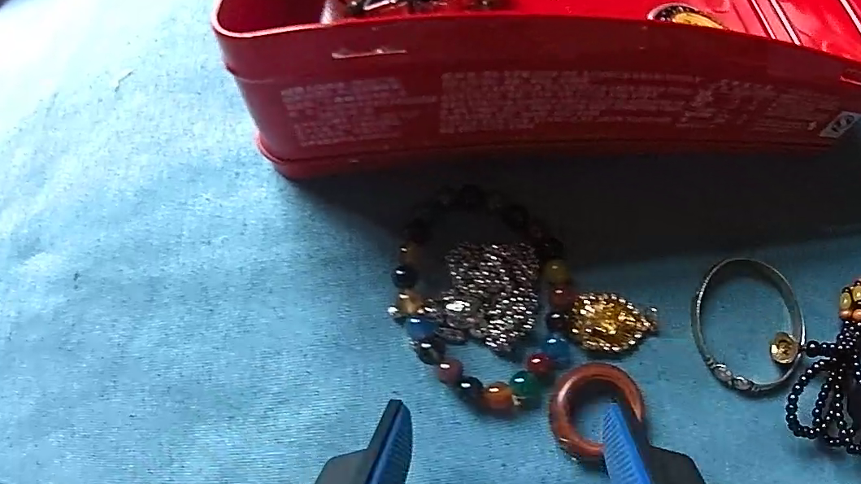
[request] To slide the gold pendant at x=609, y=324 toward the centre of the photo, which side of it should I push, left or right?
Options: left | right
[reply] right
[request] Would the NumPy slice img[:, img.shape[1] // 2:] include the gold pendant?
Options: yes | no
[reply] yes
